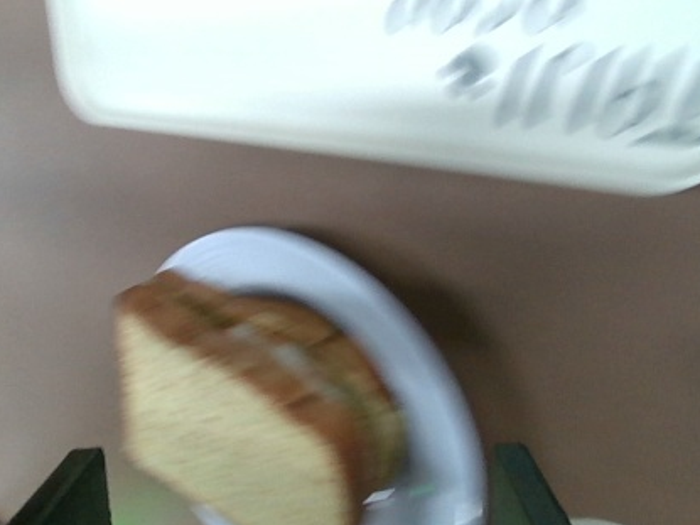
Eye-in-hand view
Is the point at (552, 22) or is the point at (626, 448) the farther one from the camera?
the point at (626, 448)
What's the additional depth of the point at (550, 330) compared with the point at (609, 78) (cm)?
4.8 centimetres
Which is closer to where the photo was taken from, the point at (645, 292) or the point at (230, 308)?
the point at (645, 292)
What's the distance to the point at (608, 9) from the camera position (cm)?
22.8 centimetres
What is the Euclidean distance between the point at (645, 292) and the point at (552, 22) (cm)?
11.0 centimetres
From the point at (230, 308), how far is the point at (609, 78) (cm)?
20.0 centimetres
